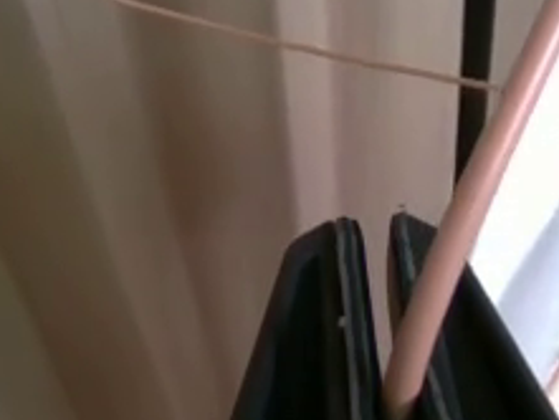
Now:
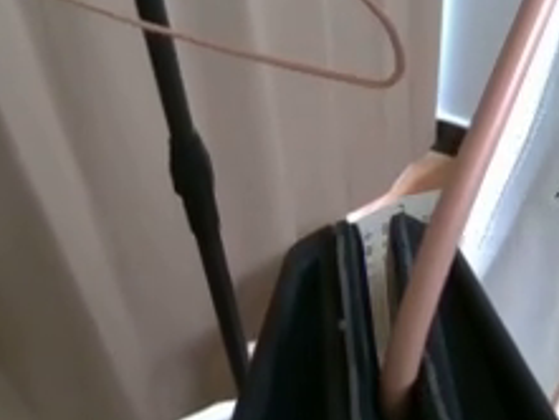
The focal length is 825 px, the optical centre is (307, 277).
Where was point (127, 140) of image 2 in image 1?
[395, 183]
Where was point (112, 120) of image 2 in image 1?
[387, 161]
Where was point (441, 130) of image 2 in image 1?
out of view
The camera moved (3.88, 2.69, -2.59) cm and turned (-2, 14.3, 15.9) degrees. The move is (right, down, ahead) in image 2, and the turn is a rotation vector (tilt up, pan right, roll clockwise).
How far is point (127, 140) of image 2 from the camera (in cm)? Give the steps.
In image 1: (395, 183)
Lens distortion: small
Without the rotation = (395, 183) rotated by (2, -14.3, -15.9) degrees = (157, 161)
Shift in x = 157 − 127 = 30 px
Pixels from centre = 157 − 307 = -150 px
Depth = (focal length × move right − pixels from centre × move ahead) ÷ shift = (825 × 3.88 − (-150) × (-2.59)) ÷ 30 = (3201 − 388.5) ÷ 30 = 2812.5 ÷ 30 = 93.8 cm
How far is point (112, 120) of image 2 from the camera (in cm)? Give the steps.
In image 1: (387, 161)
Lens distortion: small
Without the rotation = (387, 161) rotated by (2, -14.3, -15.9) degrees = (143, 141)
Shift in x = 143 − 112 = 31 px
Pixels from centre = 143 − 307 = -164 px
Depth = (focal length × move right − pixels from centre × move ahead) ÷ shift = (825 × 3.88 − (-164) × (-2.59)) ÷ 31 = (3201 − 424.76) ÷ 31 = 2776.24 ÷ 31 = 89.6 cm
